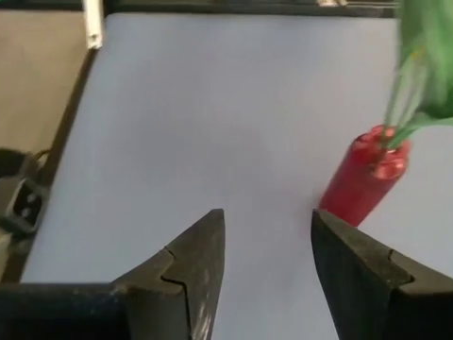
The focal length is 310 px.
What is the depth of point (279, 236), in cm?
33.9
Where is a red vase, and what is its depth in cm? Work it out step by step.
Location: (372, 168)
Edges: (342, 162), (389, 189)
Span in the image = √((389 - 342)² + (189 - 162)²) = 54 px
Actual span ≈ 4.6 cm
Depth = focal length × actual span / span in the image = 310 × 4.6 / 54 = 26.4 cm
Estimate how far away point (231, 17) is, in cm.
57.5
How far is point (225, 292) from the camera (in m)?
0.30
